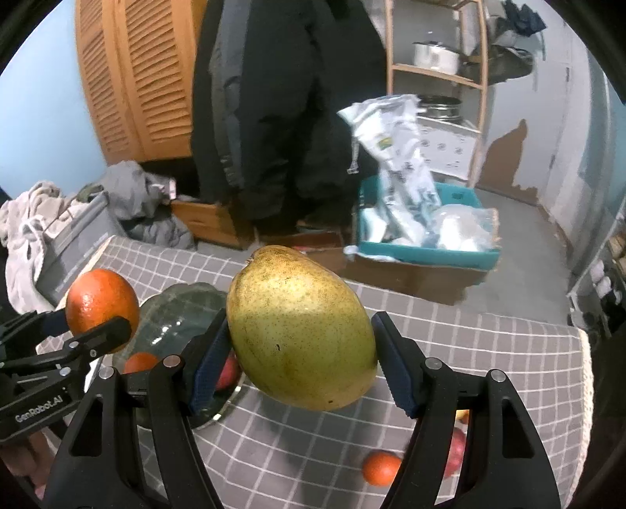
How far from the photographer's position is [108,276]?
5.05 inches

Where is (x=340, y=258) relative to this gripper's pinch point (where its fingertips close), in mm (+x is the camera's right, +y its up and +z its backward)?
(115, 21, -612)

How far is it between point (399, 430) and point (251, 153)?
57.7 cm

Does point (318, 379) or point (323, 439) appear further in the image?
point (323, 439)

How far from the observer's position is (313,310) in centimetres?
8.3

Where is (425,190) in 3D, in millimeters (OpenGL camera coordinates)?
(313, 161, -547)

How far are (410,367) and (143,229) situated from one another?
3.241 ft

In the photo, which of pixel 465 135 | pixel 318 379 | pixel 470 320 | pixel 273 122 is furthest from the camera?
pixel 465 135

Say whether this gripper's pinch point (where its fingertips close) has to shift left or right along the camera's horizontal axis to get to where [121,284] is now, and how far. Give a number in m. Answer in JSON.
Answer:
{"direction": "left", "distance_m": 0.129}

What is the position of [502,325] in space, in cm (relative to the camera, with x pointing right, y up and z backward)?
(32.2, -11.6, -27.6)

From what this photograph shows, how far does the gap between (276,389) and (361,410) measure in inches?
9.21

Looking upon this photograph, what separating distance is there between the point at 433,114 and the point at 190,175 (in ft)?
3.29

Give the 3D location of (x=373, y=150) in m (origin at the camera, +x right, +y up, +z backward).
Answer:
(0.140, 0.205, -0.438)

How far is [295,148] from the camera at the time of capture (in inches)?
22.07

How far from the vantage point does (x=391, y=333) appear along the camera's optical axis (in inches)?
3.47

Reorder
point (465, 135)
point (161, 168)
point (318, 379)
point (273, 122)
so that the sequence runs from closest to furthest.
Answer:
point (318, 379)
point (273, 122)
point (465, 135)
point (161, 168)

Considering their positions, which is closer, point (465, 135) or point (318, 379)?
point (318, 379)

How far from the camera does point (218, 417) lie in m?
0.23

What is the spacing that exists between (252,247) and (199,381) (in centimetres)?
94.8

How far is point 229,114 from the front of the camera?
48.6 cm

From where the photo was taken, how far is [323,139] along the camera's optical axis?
21.57 inches

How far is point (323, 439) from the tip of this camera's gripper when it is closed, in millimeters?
207

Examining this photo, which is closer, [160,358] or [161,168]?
[160,358]

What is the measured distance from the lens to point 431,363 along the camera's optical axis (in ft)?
0.22

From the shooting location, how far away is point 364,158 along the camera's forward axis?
566mm

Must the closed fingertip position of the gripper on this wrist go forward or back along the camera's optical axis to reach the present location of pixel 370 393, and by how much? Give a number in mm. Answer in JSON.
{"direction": "forward", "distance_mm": 134}

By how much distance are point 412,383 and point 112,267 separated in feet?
2.07
